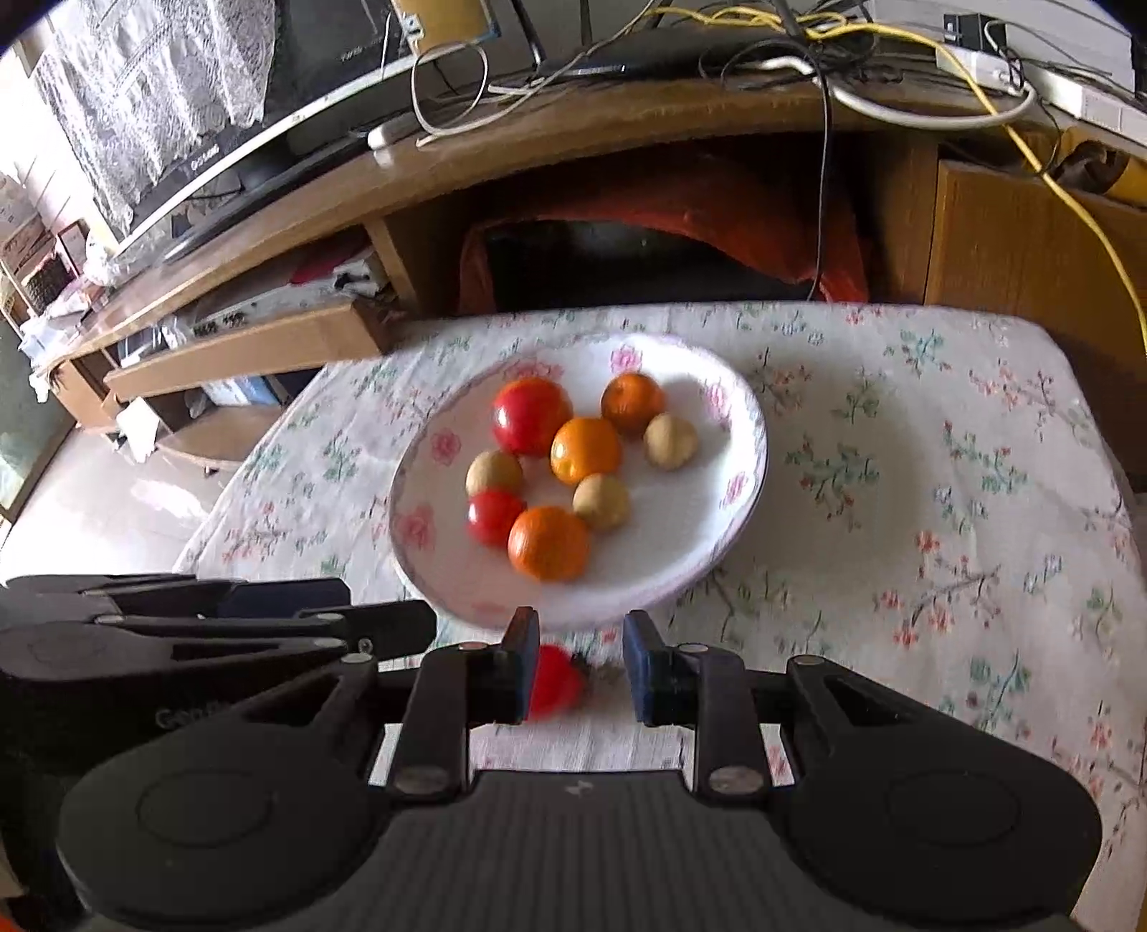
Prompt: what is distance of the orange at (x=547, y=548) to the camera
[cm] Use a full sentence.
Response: The z-distance from the camera to the orange at (x=547, y=548) is 21.8 cm.

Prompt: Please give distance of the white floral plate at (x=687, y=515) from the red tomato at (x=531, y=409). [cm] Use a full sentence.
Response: The real-world distance between the white floral plate at (x=687, y=515) and the red tomato at (x=531, y=409) is approximately 9.2 cm.

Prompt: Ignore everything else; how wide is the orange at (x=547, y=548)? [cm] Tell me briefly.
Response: The orange at (x=547, y=548) is roughly 3.4 cm across.

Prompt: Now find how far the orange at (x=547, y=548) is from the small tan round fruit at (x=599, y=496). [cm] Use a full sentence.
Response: The actual distance between the small tan round fruit at (x=599, y=496) and the orange at (x=547, y=548) is close to 3.4 cm.

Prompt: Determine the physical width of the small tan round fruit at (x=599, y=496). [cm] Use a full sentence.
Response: Edge to edge, the small tan round fruit at (x=599, y=496) spans 2.6 cm.

